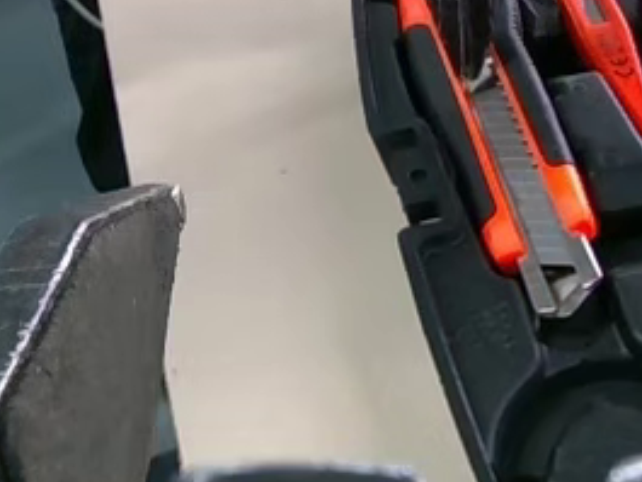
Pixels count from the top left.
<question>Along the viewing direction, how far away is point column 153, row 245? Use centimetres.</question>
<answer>10 cm</answer>
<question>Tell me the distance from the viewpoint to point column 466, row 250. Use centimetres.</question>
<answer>24 cm</answer>
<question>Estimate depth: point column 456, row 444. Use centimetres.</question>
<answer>22 cm</answer>
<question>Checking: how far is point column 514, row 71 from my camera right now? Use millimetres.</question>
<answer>265 mm</answer>
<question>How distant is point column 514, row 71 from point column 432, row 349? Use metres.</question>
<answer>0.09 m</answer>
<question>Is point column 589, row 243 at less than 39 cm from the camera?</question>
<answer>yep</answer>
